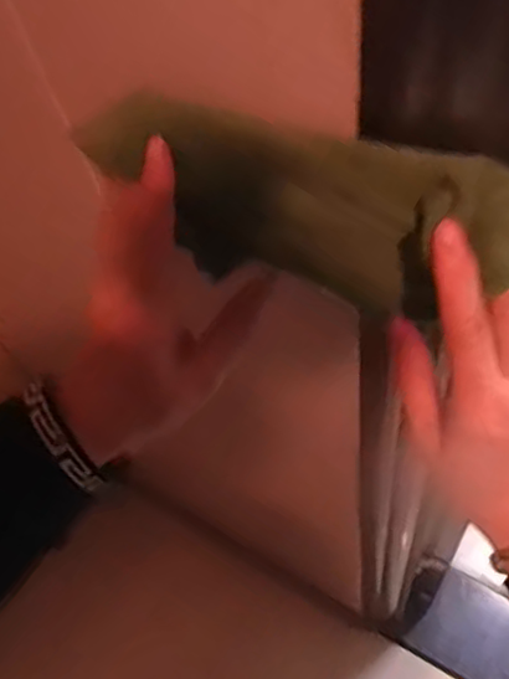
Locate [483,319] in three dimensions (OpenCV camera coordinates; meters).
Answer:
(0.089, -0.008, 0.292)

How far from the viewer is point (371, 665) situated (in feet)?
3.821

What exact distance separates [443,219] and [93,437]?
19.8 centimetres

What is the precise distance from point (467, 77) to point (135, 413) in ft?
0.705

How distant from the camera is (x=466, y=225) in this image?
28.2 cm

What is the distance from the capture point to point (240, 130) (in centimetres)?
30.7

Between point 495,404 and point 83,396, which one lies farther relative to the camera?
point 83,396

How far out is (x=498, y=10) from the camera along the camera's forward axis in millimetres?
240

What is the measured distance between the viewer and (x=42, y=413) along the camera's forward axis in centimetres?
37.5

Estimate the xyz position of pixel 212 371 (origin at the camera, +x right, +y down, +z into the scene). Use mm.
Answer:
(-20, 16, 383)

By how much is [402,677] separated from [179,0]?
1.088 metres

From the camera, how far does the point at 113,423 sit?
37.7 centimetres

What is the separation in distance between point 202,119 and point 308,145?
0.141ft

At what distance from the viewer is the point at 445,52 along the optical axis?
0.839 feet

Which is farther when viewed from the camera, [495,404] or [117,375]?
[117,375]

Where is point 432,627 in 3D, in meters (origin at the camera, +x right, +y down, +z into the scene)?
(0.270, 0.436, 1.160)

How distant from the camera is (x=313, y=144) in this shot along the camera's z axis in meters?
0.302

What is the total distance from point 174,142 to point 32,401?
0.475 feet

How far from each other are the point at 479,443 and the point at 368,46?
0.521ft

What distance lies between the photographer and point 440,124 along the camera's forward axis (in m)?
0.285
